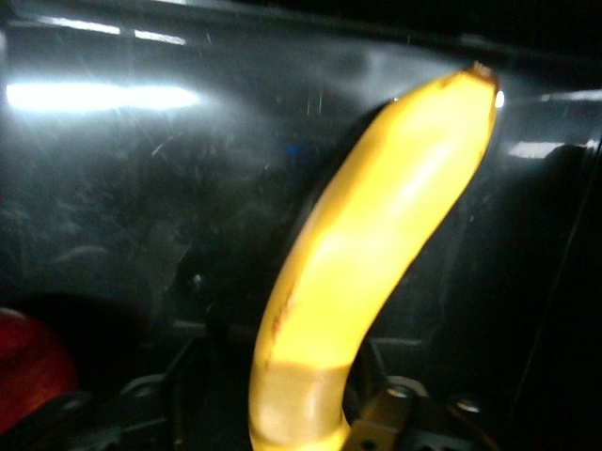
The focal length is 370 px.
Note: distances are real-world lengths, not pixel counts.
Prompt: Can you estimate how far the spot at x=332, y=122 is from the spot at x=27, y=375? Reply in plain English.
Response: About 138 millimetres apart.

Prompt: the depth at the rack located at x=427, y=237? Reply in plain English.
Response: I can't find the rack in this picture.

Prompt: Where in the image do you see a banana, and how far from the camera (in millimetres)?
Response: x=361, y=273, 111 millimetres

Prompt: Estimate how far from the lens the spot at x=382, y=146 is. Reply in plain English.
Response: Estimated at 111 millimetres.

